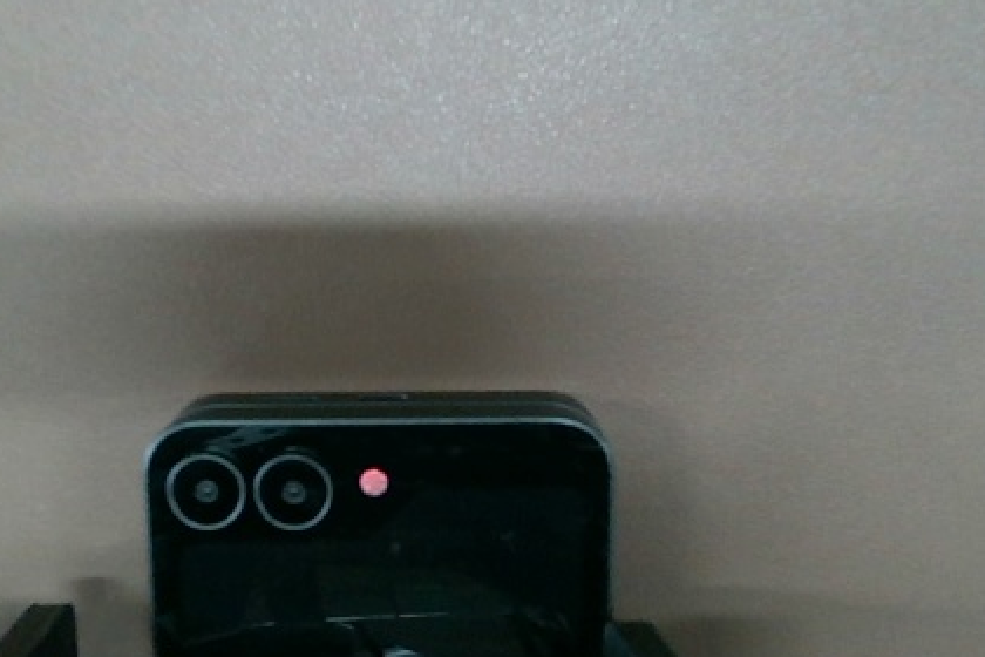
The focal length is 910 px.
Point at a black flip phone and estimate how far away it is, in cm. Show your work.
Pixel: (378, 618)
Opposite edges: (153, 619), (606, 619)
Size in the image = 606 - 153 = 453 px
True size ~ 6.7 cm
Distance = focal length * true size / size in the image = 910 * 6.7 / 453 = 13.5 cm
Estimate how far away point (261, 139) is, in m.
0.14
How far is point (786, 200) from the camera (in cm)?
14.2
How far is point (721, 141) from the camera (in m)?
0.14
